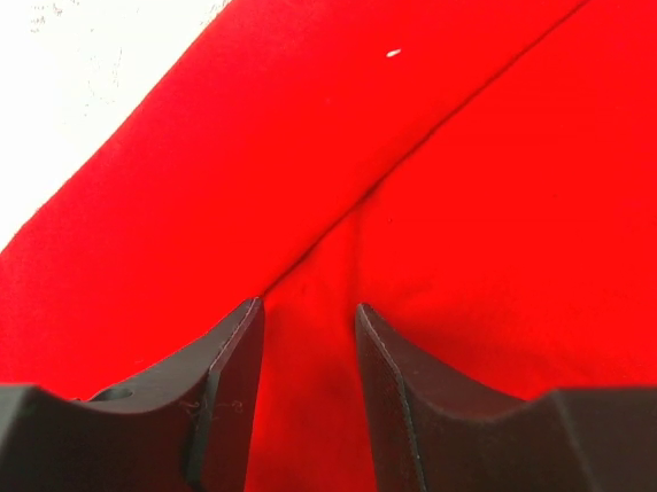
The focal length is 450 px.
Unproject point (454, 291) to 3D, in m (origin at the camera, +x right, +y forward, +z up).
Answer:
(0.038, 0.139, -0.014)

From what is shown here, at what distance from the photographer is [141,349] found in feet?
0.573

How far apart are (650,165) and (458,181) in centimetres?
5.0

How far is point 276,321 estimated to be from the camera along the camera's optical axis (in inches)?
6.29

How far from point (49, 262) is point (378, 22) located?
16.9 cm

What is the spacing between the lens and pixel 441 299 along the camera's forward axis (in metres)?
0.141

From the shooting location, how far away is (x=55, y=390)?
18.5 cm

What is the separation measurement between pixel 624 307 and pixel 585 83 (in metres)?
0.065

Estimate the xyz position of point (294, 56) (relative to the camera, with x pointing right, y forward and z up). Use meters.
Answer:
(-0.013, 0.167, 0.070)

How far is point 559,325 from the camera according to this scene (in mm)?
129

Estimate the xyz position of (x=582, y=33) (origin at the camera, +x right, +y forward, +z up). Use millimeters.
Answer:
(74, 134, 62)

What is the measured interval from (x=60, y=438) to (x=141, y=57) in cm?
20.2

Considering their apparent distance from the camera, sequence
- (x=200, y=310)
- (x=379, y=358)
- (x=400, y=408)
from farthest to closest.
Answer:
(x=200, y=310) → (x=379, y=358) → (x=400, y=408)

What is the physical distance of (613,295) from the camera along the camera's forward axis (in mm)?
126

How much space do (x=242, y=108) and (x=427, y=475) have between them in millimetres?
147

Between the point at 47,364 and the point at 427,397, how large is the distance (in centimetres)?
18.4

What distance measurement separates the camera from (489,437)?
45mm

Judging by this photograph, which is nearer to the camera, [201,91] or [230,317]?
[230,317]

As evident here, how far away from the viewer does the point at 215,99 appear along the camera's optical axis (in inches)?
6.97

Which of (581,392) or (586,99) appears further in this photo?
(586,99)

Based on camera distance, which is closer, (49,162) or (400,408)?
(400,408)

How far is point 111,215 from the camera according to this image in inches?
7.38

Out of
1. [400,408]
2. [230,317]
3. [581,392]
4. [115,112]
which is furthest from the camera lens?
[115,112]
